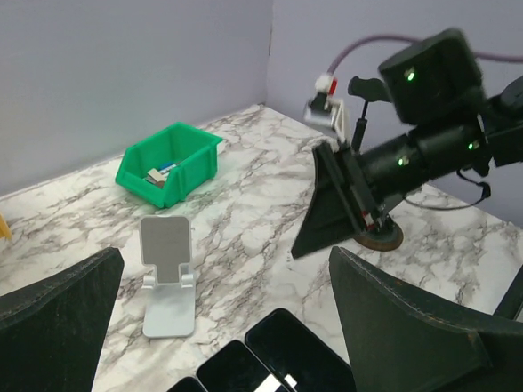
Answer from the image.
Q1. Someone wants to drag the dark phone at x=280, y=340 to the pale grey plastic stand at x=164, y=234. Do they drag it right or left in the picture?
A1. left

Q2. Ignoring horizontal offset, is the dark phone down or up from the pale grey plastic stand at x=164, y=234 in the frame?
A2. down

